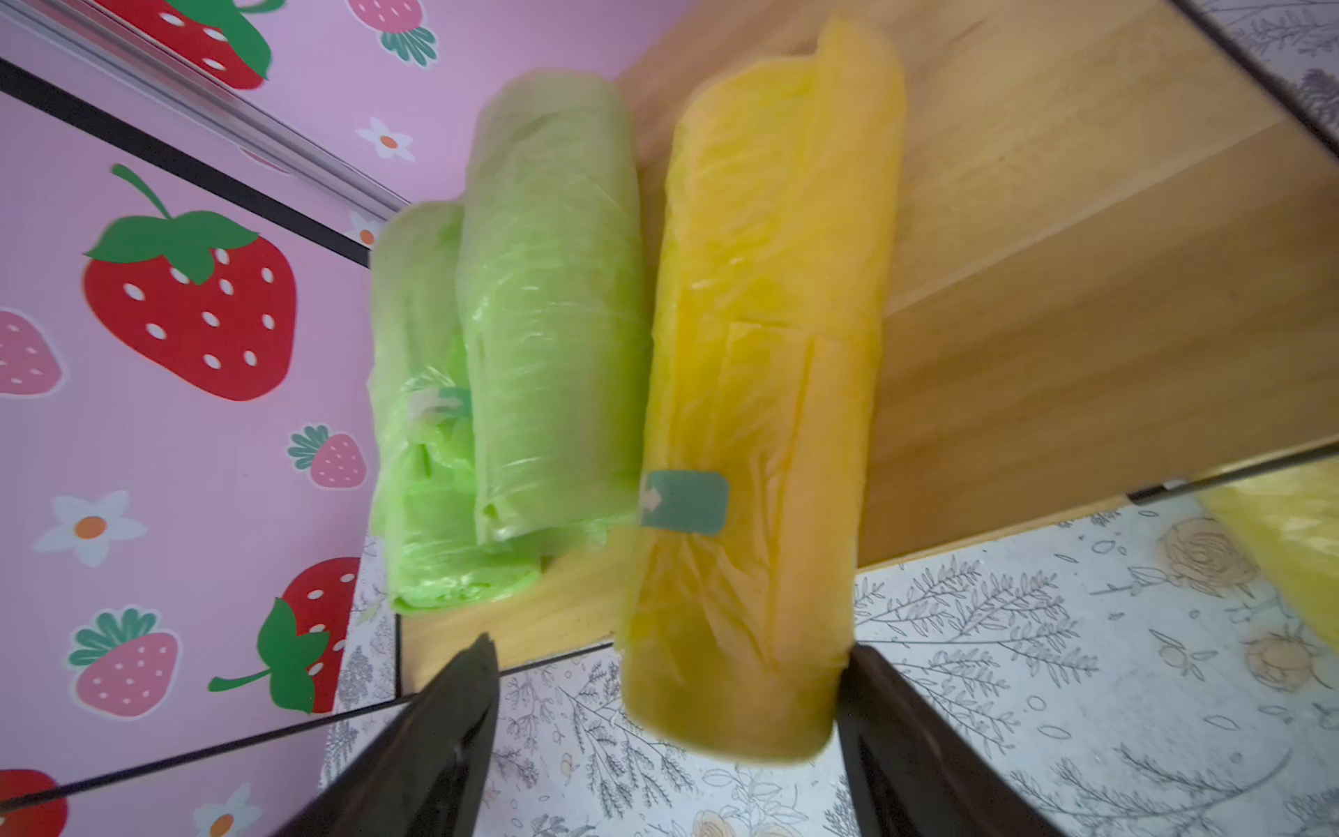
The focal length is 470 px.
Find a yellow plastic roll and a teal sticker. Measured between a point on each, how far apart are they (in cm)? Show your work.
Yellow plastic roll: pixel (736, 635), depth ≈ 8.7 cm
Teal sticker: pixel (685, 498), depth ≈ 9.6 cm
Gap in the image plane ≈ 2.4 cm
Depth gap = 9.6 - 8.7 = 0.9 cm
Straight-line distance = sqrt(gap in the image plane^2 + depth gap^2) = sqrt(2.4^2 + 0.9^2) = 2.6 cm
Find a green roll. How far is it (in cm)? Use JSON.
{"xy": [551, 286], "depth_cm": 13.0}
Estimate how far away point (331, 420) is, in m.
0.591
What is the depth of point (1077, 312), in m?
0.104
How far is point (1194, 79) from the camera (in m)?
0.101
